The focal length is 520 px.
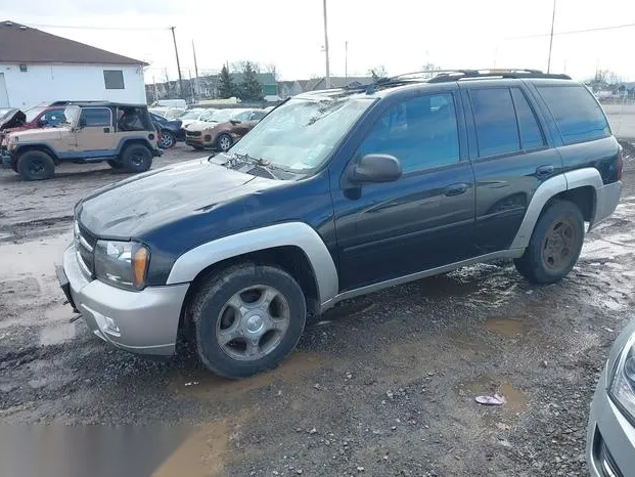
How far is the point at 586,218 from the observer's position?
506cm

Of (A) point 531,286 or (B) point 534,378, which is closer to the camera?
(B) point 534,378

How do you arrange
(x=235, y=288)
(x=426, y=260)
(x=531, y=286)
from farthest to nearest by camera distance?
(x=531, y=286), (x=426, y=260), (x=235, y=288)

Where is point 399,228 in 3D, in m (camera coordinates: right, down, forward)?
(0.59, -0.07, 3.77)

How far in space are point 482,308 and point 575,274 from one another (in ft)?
4.78

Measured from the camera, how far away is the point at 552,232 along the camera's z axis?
4.83 m

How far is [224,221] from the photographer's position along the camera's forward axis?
10.3ft

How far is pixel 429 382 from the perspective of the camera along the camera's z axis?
341 centimetres

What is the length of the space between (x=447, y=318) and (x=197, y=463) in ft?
7.83

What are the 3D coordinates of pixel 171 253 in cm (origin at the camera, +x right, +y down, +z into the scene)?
(-84, 9, 301)

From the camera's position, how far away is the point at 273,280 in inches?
133

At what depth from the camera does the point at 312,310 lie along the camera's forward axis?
3711mm

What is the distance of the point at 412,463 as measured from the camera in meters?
2.68

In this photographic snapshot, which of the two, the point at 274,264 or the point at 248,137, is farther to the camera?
the point at 248,137

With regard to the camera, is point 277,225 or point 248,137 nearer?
point 277,225

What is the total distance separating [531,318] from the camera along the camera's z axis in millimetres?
4345

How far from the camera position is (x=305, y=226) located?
11.1ft

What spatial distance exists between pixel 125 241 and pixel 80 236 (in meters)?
0.74

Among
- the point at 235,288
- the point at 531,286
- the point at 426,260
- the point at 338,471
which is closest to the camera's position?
the point at 338,471

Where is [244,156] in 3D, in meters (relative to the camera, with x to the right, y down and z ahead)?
(-0.60, -0.68, 4.29)

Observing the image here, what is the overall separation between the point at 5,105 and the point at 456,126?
32178 millimetres

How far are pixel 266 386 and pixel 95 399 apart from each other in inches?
41.9

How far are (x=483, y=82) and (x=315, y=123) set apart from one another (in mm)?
1480
